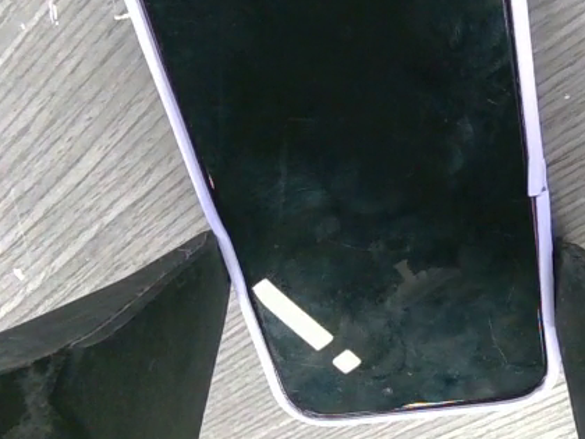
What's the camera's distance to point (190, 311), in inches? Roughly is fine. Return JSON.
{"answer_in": 5}
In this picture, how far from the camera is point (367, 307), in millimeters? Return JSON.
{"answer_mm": 147}
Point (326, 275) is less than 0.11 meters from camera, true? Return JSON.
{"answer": false}
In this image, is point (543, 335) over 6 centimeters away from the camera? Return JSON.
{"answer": true}
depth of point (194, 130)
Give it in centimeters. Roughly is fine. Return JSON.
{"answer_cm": 13}
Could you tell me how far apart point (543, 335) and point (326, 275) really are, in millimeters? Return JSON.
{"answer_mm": 55}
